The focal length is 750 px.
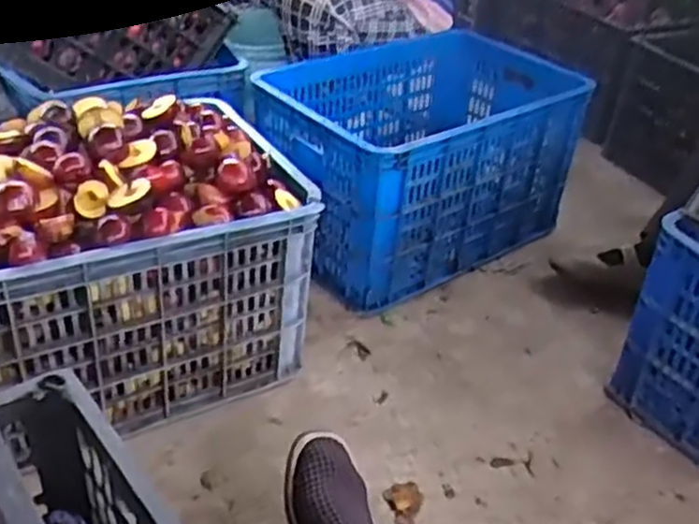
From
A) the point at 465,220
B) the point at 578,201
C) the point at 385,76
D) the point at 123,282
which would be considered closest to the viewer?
the point at 123,282

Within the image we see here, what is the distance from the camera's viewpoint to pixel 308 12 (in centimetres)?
126.9

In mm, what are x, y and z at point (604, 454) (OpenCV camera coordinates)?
(355, 268, 1040)

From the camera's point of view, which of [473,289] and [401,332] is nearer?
[401,332]

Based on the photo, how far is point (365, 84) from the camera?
4.793ft

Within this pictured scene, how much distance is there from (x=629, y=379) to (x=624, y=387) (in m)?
0.022

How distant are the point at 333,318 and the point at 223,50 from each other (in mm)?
530

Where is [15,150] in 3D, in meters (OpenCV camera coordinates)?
(-0.397, -0.133, 0.886)

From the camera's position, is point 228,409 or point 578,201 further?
point 578,201

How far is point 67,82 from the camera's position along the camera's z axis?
1253mm

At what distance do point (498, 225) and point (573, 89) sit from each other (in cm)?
27.2

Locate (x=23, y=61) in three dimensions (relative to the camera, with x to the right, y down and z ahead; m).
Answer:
(-0.528, -0.325, 1.209)

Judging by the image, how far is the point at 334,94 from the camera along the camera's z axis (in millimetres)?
1427

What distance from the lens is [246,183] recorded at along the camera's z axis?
3.002 ft

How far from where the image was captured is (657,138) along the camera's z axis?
1.467 metres

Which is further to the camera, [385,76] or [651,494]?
[385,76]

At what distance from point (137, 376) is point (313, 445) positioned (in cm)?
27.7

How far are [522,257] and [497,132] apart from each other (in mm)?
328

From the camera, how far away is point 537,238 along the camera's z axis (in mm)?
1448

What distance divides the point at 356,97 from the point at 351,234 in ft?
1.316

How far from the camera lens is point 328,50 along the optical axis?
1355 mm

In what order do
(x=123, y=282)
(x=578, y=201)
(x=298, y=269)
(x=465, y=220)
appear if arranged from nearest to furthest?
(x=123, y=282) → (x=298, y=269) → (x=465, y=220) → (x=578, y=201)

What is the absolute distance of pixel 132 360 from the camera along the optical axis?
3.096 ft
